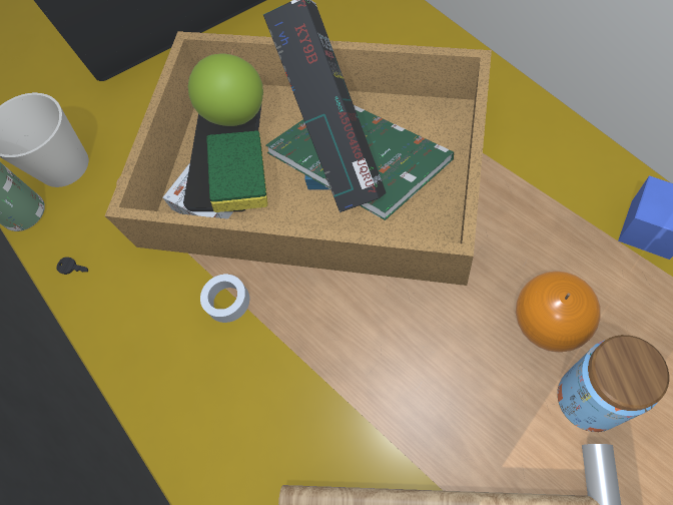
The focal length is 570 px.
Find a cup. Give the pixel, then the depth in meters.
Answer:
[29,131], 0.715 meters

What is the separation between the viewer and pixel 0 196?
2.110 ft

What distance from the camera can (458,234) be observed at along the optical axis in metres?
0.62

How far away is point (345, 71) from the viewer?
0.70 metres

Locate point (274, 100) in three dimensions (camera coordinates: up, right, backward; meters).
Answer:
(0.196, -0.079, -0.737)

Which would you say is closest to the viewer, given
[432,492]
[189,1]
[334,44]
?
[432,492]

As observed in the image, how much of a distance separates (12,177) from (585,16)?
2.701 ft

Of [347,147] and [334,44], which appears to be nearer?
[347,147]

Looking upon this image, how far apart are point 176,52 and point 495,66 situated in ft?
1.30

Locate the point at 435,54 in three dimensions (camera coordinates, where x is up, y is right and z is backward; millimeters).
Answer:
(226, 113, -644)

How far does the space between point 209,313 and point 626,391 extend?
40.0 centimetres

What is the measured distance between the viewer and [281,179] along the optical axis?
68.3 centimetres

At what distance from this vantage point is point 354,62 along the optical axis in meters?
0.68

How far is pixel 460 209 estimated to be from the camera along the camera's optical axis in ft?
2.09

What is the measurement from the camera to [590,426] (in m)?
0.50

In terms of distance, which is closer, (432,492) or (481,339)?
(432,492)

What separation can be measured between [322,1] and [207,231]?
415mm

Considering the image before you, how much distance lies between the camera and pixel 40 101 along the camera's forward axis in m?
0.69

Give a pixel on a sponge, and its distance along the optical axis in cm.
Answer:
(236, 171), 61.3 cm
